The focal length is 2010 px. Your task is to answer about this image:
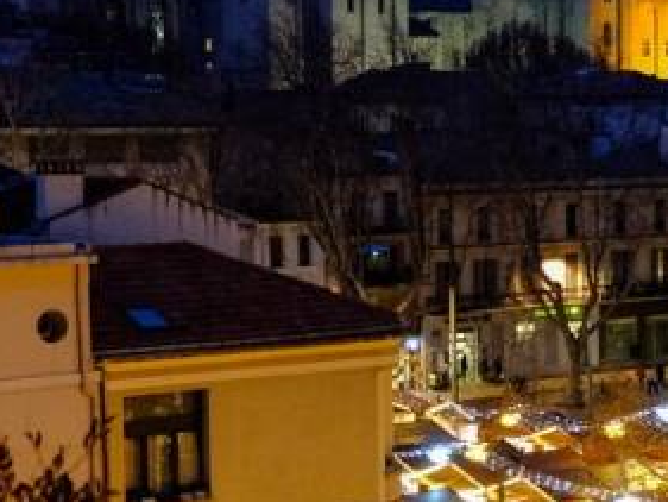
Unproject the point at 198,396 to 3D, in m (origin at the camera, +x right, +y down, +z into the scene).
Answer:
(-1.68, 1.83, 25.79)

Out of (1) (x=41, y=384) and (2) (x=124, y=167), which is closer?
(1) (x=41, y=384)

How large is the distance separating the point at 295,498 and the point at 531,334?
4370cm

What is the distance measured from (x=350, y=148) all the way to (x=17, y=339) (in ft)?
138

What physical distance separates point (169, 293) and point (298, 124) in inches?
1616

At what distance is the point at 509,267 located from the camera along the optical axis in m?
68.9

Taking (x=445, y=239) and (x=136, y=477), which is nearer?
(x=136, y=477)

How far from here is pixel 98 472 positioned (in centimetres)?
2448

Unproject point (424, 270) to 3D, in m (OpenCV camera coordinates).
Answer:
(2.86, 0.60, 64.27)

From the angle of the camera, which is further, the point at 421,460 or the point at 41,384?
the point at 421,460

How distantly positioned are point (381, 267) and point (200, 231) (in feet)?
108

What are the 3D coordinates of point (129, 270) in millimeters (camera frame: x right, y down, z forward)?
(-2641, 256, 27062)

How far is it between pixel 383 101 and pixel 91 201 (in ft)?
156

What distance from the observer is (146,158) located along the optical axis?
215 feet

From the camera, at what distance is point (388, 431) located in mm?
27470

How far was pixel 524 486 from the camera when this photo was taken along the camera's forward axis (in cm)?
4013

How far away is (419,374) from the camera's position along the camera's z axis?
6446 centimetres

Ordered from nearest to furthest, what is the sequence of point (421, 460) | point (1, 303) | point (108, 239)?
1. point (1, 303)
2. point (108, 239)
3. point (421, 460)

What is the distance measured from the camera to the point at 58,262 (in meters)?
24.5

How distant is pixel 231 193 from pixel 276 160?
1.81m

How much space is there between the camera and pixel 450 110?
249ft

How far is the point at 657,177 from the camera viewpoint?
234 ft

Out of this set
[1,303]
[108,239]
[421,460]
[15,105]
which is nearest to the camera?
[1,303]
